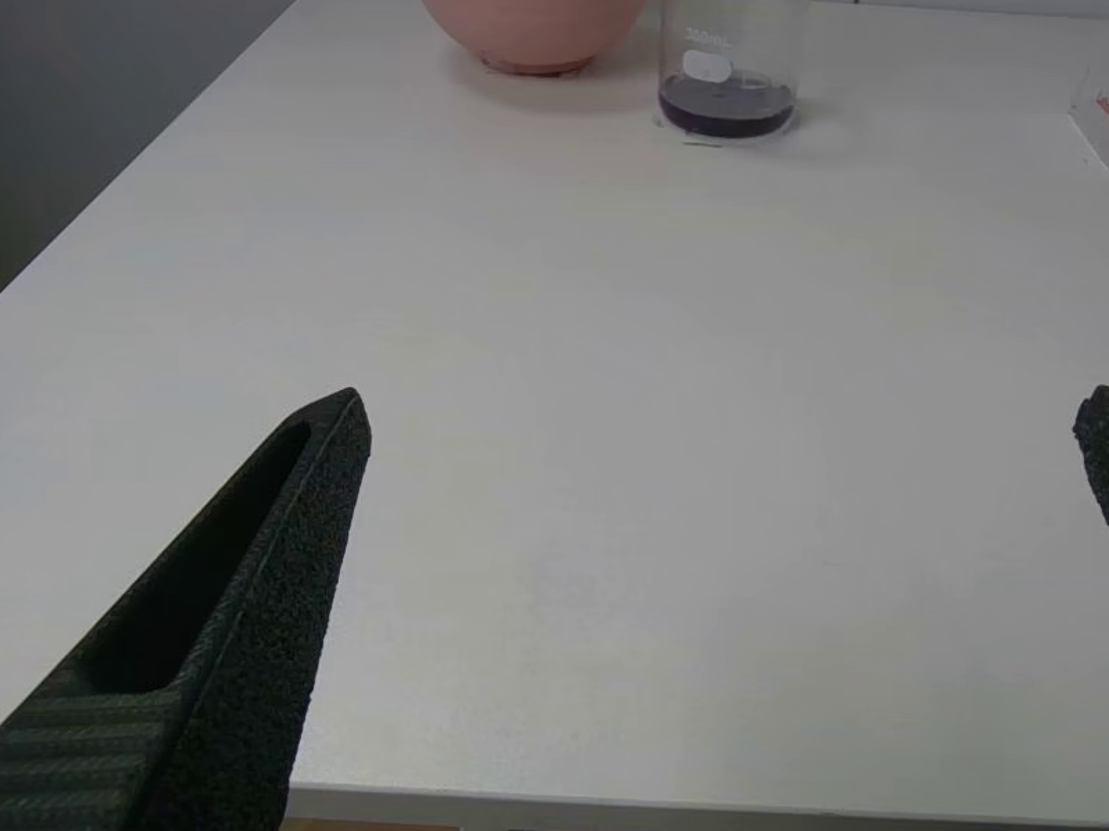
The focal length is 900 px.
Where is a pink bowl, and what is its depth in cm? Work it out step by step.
Location: (529, 7)
Endpoints: (429, 12), (640, 12)
Size in the image = 640 - 429 = 211 px
True size ≈ 11.6 cm
Depth = focal length × true size / size in the image = 900 × 11.6 / 211 = 49.5 cm
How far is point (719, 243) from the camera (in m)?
0.393
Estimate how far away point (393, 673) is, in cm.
23.7
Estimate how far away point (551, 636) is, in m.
0.248
